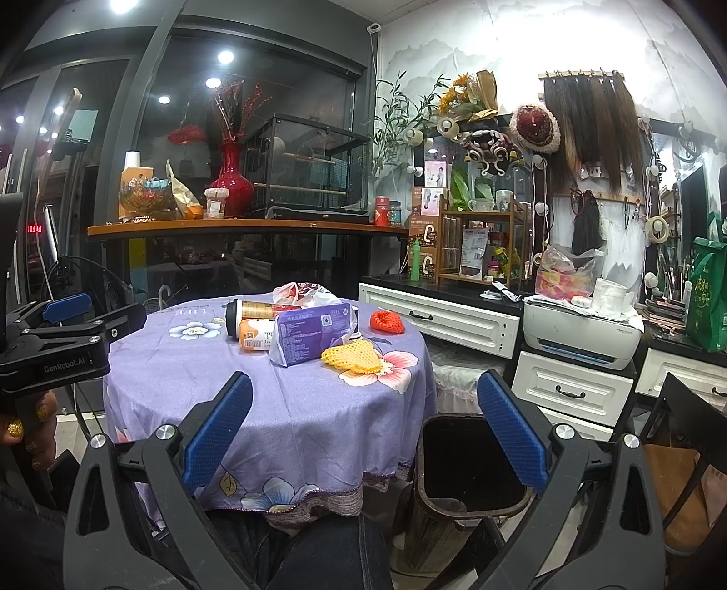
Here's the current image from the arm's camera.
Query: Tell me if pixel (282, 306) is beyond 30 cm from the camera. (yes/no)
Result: yes
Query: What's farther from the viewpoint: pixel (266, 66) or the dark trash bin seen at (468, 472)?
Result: pixel (266, 66)
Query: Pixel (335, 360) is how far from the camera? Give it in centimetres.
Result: 46.3 cm
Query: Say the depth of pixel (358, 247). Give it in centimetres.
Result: 190.4 cm
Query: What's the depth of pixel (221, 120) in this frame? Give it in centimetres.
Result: 107.4 cm
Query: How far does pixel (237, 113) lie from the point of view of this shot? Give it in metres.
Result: 1.045 m
